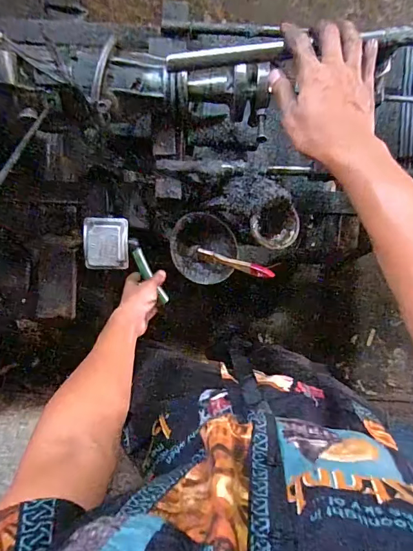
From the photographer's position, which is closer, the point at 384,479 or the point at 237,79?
the point at 384,479

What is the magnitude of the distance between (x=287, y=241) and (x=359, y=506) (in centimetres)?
47.3

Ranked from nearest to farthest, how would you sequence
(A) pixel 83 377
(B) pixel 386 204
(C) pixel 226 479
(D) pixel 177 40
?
(C) pixel 226 479
(B) pixel 386 204
(A) pixel 83 377
(D) pixel 177 40

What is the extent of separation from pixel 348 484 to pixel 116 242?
495 mm

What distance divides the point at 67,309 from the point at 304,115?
93.3 cm

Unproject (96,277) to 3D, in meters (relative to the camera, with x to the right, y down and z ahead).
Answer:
(-0.335, 0.005, 1.201)

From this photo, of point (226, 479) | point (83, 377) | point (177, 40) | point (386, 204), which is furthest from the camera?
point (177, 40)

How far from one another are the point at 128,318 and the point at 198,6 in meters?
1.155

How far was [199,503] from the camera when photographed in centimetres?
29.0

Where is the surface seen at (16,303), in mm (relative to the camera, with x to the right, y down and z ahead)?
(-593, 88, 1231)

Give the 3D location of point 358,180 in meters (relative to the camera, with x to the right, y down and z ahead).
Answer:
(0.129, -0.080, 0.336)

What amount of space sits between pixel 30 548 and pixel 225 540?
12.9 cm

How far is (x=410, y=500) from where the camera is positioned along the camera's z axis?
0.861 feet

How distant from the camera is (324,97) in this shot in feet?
1.189

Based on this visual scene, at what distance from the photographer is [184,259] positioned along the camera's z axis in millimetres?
695

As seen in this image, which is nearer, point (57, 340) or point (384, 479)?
point (384, 479)

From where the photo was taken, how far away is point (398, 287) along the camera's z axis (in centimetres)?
30.6

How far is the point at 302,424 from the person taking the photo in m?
0.376

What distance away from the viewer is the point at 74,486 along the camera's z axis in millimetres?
331

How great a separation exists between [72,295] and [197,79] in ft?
2.537

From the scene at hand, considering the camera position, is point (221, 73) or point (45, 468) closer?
point (45, 468)

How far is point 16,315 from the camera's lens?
123.5 centimetres

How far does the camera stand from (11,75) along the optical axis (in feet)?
1.644
